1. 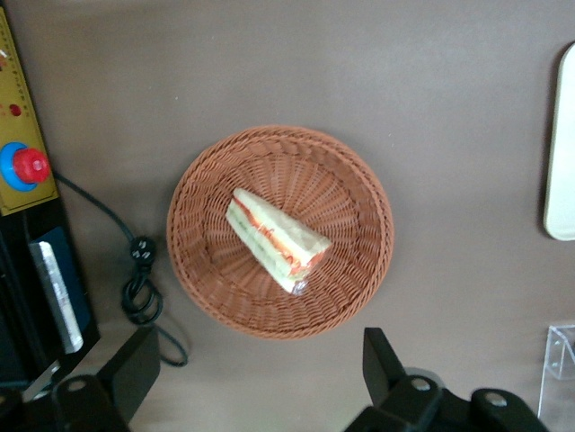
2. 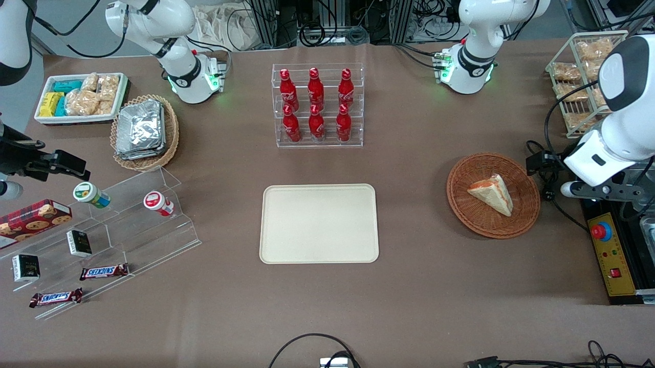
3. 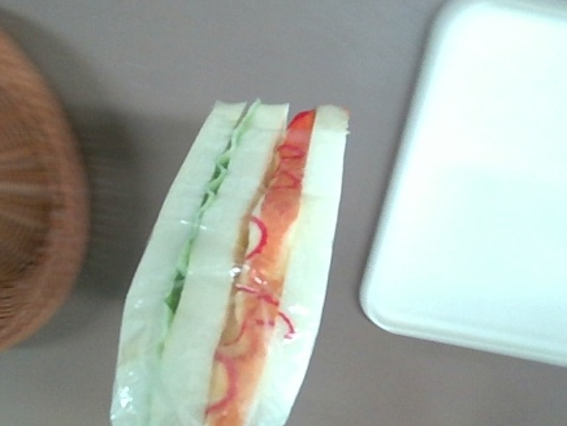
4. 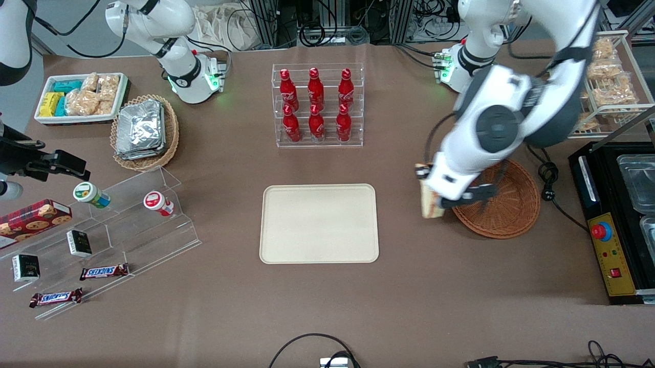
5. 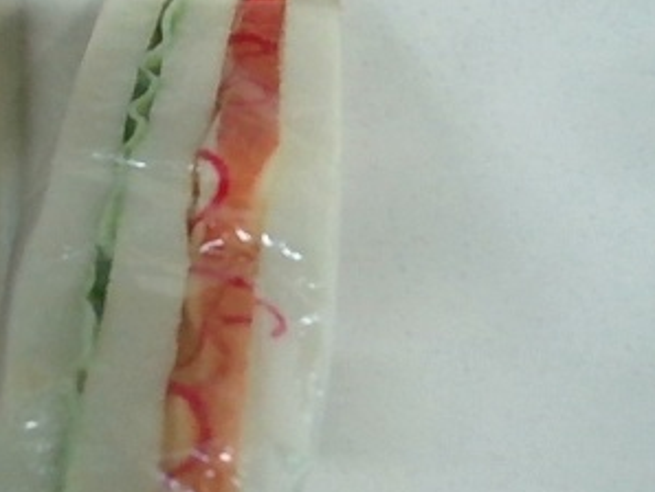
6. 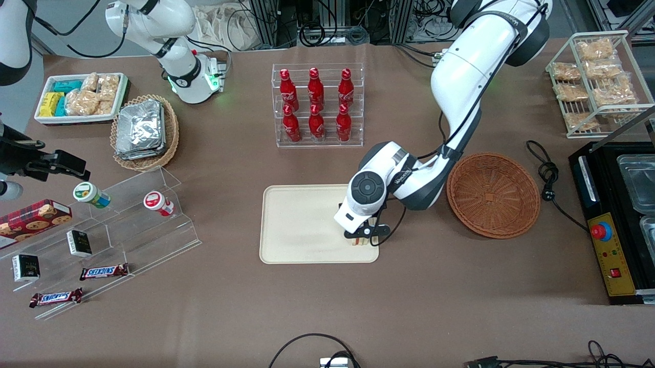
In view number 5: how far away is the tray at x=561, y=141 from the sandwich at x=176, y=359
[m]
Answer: 0.126 m
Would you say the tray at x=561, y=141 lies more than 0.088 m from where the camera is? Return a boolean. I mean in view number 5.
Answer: true
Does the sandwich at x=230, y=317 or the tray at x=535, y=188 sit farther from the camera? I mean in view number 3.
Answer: the tray
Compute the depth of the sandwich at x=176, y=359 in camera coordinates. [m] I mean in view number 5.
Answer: 0.119 m
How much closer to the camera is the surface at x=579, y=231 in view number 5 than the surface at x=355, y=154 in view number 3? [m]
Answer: 0.186 m
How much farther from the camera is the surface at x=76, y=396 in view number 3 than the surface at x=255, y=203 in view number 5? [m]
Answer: 0.333 m
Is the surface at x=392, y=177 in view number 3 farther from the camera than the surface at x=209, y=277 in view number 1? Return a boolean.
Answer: false
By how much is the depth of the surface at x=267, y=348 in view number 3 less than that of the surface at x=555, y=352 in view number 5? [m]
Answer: 0.114 m
